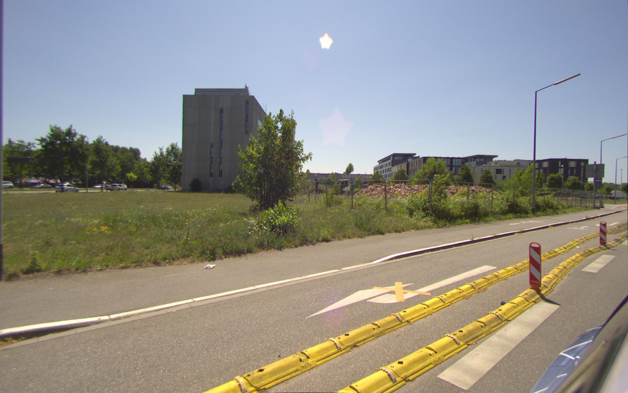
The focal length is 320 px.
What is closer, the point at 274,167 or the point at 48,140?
the point at 274,167

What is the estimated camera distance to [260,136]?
17.2 m

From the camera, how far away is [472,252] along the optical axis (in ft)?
27.2

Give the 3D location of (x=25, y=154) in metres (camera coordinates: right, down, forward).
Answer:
(-63.86, -8.23, 73.00)

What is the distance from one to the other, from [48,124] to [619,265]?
2594 inches

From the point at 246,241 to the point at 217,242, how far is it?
31.8 inches

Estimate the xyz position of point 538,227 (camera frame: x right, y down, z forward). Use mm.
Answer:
(10384, 1500, 14771)

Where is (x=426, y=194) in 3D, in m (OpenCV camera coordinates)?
(5.50, 0.08, 15.29)

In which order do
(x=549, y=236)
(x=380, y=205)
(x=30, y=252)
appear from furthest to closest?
(x=380, y=205), (x=549, y=236), (x=30, y=252)

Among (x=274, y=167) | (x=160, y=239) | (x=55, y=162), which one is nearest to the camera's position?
(x=160, y=239)

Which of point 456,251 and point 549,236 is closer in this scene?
point 456,251

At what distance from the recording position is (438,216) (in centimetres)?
1396

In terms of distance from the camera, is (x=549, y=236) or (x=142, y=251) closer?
(x=142, y=251)

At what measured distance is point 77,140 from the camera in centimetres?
5229

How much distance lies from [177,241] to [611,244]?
12247mm

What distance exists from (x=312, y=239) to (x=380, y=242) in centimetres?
196

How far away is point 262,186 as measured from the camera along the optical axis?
16.6 meters

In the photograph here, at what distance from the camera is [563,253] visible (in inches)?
325

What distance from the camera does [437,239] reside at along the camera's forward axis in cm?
999

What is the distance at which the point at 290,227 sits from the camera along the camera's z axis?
9086 mm

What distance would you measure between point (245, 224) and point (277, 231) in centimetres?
100

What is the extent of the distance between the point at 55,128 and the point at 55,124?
62 centimetres

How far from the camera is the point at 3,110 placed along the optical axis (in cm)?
489
